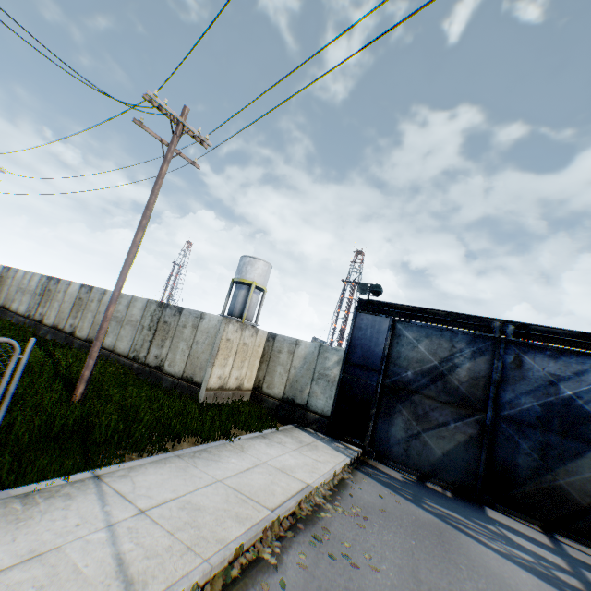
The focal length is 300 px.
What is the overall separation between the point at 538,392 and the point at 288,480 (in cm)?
892

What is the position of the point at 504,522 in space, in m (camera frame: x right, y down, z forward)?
(6.18, 6.70, 8.73)

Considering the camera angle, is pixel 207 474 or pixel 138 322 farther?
pixel 138 322

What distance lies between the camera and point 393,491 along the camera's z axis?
8.78 metres

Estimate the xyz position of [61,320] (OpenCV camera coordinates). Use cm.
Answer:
(-1365, 148, 1723)

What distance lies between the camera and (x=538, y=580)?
6.11 meters

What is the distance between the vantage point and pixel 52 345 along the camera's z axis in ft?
44.2

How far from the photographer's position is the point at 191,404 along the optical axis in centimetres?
1059

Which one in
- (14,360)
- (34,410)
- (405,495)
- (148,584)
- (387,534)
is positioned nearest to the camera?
(148,584)

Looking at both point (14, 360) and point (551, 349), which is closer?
point (14, 360)

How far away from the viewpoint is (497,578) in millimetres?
5777

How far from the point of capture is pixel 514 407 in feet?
33.3

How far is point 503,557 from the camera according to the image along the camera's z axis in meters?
6.66

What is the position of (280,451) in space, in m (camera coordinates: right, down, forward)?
(-0.47, 4.76, 9.04)

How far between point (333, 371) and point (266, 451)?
203 inches

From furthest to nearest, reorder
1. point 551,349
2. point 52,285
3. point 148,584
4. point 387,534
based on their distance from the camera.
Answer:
1. point 52,285
2. point 551,349
3. point 387,534
4. point 148,584

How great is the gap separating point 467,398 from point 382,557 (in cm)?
716

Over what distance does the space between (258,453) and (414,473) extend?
6.30 m

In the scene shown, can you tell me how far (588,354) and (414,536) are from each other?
8.43 meters

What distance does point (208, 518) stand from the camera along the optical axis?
16.1 feet

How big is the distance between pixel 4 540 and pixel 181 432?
16.8ft

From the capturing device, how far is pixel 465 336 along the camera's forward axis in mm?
11375

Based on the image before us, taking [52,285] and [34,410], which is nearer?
[34,410]
